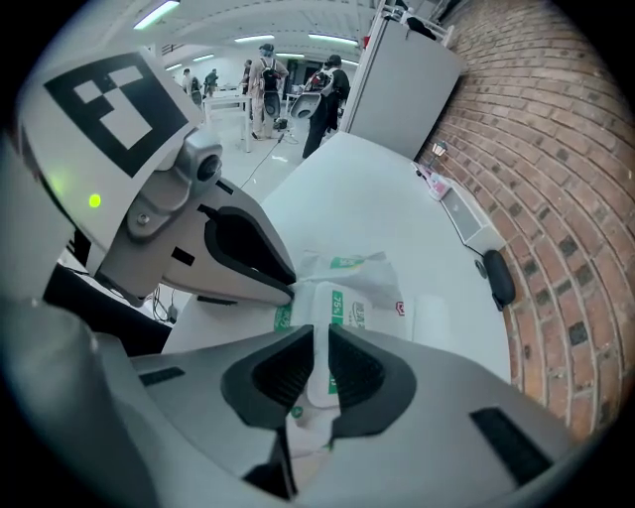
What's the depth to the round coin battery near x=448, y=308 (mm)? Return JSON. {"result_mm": null}
Locate any pack with one point. Return JSON. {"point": [354, 282]}
